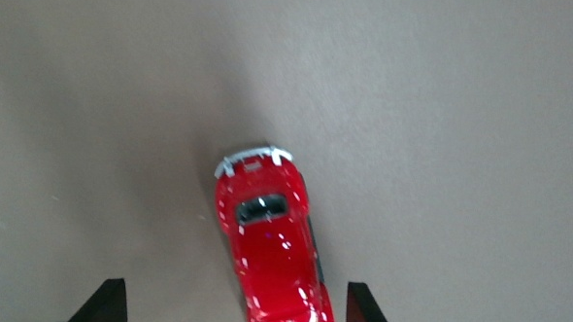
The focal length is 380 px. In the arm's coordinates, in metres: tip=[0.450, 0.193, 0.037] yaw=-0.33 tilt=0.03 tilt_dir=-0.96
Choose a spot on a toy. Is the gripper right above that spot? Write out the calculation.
Toy: pixel (273, 254)
Where the gripper would land: (241, 274)
Offset right in the picture ≈ 0.015 m
Offset up in the picture ≈ 0.011 m
Picture right, in the arm's axes = (cos(yaw), sin(yaw)) = (cos(-0.33), sin(-0.33)) = (0.946, -0.324)
Picture up, in the arm's axes = (-sin(yaw), cos(yaw)) = (0.324, 0.946)
Move = offset right × picture right + offset up × picture up = 0.015 × (0.946, -0.324) + 0.011 × (0.324, 0.946) = (0.018, 0.006) m
Target = tip + move = (0.450, 0.193) + (0.018, 0.006) = (0.468, 0.199) m
Length of the move = √(0.018² + 0.006²) = 0.019 m
Lined up (within 0.02 m)? 0.019 < 0.02, so yes
